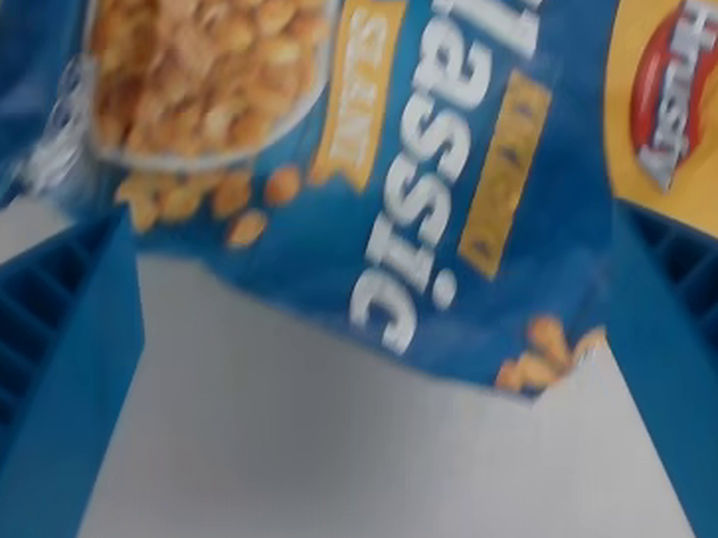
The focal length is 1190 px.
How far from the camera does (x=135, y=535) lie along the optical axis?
1.268ft

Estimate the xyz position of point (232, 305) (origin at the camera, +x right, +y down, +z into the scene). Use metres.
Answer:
(-0.037, 0.011, 0.352)

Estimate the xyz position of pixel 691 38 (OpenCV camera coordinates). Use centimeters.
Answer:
(8.1, -5.7, 29.1)

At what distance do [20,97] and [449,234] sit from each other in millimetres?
115

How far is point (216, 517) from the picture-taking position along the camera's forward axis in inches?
15.11

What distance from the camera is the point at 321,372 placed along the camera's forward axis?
1.187ft

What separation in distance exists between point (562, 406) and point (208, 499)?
11.5 cm

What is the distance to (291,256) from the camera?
1.091 feet

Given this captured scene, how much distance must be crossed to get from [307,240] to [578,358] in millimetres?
81

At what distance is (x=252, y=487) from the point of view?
379 mm

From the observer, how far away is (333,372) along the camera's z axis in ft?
1.187

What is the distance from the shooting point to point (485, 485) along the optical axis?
379 millimetres

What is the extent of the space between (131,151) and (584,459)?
0.168m

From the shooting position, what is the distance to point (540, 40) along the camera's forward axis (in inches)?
11.71

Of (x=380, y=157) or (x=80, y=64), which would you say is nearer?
(x=80, y=64)

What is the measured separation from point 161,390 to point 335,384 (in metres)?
0.053

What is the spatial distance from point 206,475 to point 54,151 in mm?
129

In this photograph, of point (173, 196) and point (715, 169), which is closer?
point (715, 169)

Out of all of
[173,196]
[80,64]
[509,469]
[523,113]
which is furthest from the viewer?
[509,469]

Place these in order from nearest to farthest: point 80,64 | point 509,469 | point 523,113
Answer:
1. point 80,64
2. point 523,113
3. point 509,469

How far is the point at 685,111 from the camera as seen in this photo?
296mm

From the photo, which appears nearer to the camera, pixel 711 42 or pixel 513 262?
pixel 711 42

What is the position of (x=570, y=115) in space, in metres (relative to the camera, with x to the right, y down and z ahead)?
(0.054, -0.039, 0.303)
